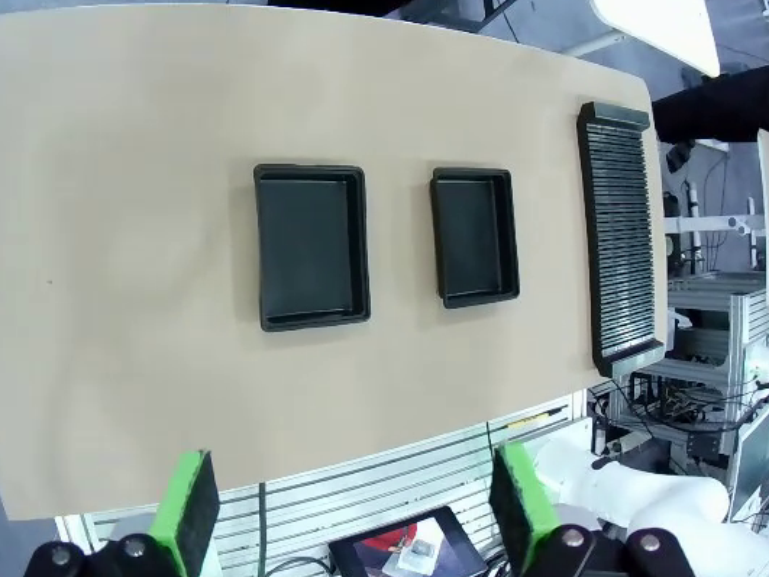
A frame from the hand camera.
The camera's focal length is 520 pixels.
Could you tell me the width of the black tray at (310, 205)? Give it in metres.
Just about 0.127 m.
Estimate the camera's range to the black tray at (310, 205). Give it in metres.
Roughly 0.629 m.
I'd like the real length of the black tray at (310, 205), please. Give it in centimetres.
I'd guess 19.1 cm.
